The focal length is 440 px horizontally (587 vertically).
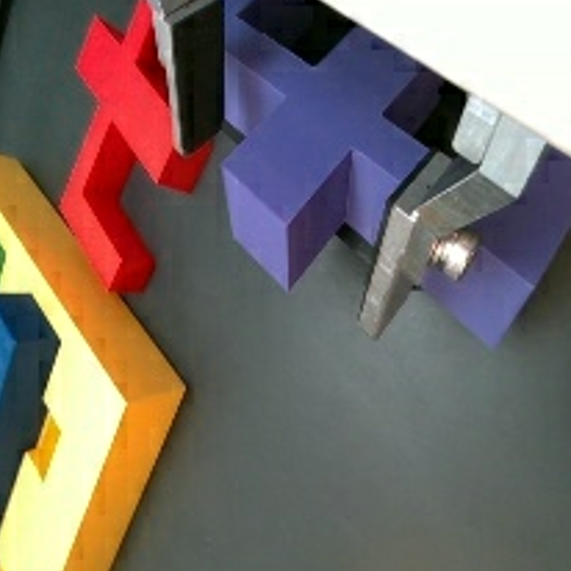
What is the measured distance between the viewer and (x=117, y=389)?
22.8 centimetres

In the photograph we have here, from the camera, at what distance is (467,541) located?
0.20 m

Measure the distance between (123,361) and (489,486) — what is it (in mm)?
195

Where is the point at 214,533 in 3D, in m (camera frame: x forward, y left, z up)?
(0.263, 0.044, -0.115)

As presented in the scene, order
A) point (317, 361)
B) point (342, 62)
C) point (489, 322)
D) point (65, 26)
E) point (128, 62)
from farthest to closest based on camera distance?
point (65, 26), point (128, 62), point (317, 361), point (342, 62), point (489, 322)

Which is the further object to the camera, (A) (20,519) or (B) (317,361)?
(A) (20,519)

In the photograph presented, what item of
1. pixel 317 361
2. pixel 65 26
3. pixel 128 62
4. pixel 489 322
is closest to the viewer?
pixel 489 322

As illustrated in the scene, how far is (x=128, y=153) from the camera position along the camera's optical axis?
0.29 meters

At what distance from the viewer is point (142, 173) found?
0.29 meters

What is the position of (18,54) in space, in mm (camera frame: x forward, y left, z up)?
(365, 235, 153)

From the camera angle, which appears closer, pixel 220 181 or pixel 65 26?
pixel 220 181

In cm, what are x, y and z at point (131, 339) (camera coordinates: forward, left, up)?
(26.9, 9.8, -2.6)

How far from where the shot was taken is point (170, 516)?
0.915 feet

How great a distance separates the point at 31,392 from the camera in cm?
25.1

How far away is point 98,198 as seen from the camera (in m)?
0.29

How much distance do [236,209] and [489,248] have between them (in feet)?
0.27

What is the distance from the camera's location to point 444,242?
0.448ft

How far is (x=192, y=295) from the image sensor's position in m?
0.27

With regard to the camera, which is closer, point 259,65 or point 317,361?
point 259,65

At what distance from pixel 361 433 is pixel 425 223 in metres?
0.13

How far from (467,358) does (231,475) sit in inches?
5.55

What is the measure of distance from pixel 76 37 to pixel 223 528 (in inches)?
11.56

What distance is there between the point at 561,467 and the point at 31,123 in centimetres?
40.3
